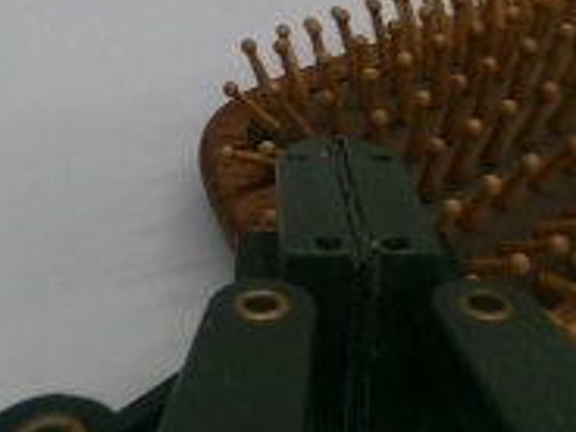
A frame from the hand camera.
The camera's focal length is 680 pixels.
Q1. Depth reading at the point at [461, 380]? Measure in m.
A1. About 0.067m

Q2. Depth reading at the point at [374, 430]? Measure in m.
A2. About 0.083m

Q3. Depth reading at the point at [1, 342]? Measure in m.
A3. About 0.132m

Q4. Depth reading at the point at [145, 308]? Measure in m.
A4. About 0.137m

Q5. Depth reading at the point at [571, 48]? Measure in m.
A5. About 0.128m

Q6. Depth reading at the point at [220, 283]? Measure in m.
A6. About 0.141m

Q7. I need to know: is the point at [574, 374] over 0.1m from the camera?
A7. No

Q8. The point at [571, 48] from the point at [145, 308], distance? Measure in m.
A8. About 0.097m

